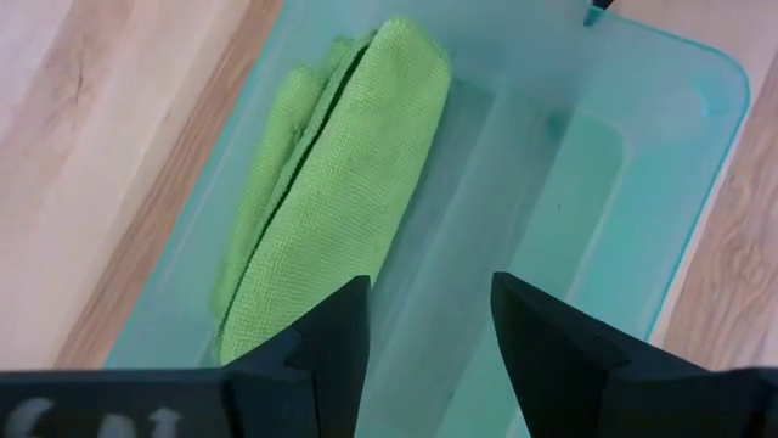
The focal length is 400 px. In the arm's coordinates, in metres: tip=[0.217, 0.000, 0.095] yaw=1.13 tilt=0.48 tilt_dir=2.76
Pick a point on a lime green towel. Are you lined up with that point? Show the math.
Lime green towel: pixel (328, 183)
Where the gripper would land: (418, 283)
Error right in the picture ≈ -0.038 m
Error up in the picture ≈ 0.043 m
Picture right, in the arm's axes = (cos(yaw), sin(yaw)) = (cos(1.13), sin(1.13)) = (0.427, 0.904)
Picture up, in the arm's axes = (-sin(yaw), cos(yaw)) = (-0.904, 0.427)
Move = error right * picture right + error up * picture up = -0.038 * (0.427, 0.904) + 0.043 * (-0.904, 0.427) = (-0.055, -0.016) m
Target = tip + move = (0.217, 0.000) + (-0.055, -0.016) = (0.162, -0.016) m
Length of the move = sqrt((-0.055)^2 + (-0.016)^2) = 0.057 m
Lined up (within 0.02 m)? 0.057 >= 0.02, so no
